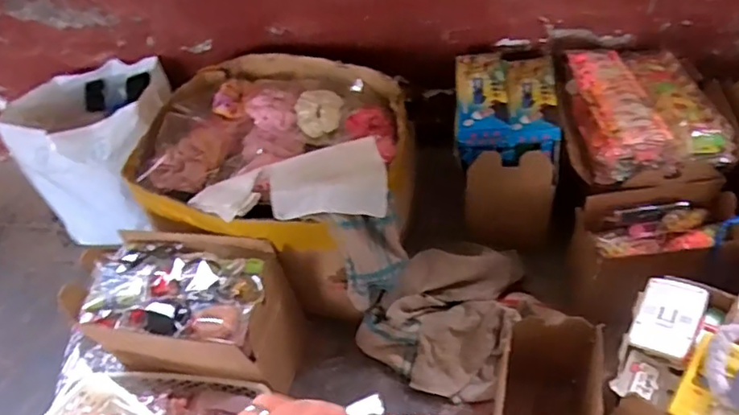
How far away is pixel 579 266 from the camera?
0.783 m

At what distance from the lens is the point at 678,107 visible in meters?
0.802

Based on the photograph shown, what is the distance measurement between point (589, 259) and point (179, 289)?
1.742ft

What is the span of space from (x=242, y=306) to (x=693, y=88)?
71.0 centimetres

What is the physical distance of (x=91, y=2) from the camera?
36.76 inches

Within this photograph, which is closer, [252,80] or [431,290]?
[431,290]

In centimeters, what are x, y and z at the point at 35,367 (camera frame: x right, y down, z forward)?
(-52.7, 25.2, 90.1)

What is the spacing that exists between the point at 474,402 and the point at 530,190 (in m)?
0.320

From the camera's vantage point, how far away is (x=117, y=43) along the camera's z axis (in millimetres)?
973

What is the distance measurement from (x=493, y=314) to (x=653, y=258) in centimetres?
21.8

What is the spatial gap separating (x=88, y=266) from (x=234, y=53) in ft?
1.468

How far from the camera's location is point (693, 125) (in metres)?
0.779

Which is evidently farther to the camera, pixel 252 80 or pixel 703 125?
pixel 252 80

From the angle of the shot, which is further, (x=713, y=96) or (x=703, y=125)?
(x=713, y=96)

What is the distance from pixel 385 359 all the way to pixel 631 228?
0.397 m

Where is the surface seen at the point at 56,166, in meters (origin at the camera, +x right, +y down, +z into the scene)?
(-0.482, -0.063, 0.881)

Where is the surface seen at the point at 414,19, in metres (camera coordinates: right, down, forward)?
(0.076, -0.312, 0.949)

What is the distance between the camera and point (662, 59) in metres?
0.900

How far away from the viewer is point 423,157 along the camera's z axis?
3.551 ft

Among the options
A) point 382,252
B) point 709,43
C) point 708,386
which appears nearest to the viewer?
point 708,386

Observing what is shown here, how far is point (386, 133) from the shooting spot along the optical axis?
82.0 centimetres

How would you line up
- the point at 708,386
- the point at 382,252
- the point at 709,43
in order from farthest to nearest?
the point at 709,43, the point at 382,252, the point at 708,386

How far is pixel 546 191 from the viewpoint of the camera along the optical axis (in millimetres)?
859
